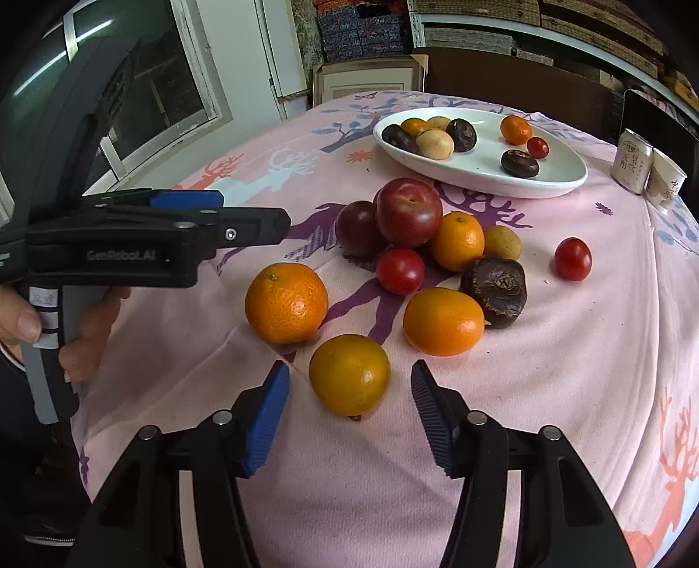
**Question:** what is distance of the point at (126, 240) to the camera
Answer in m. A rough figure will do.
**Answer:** 0.06 m

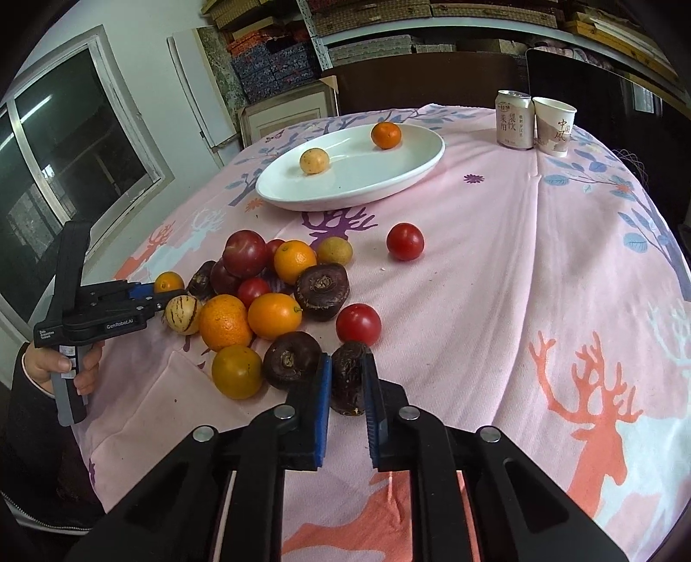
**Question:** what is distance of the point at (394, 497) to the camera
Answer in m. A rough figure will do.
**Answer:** 0.11 m

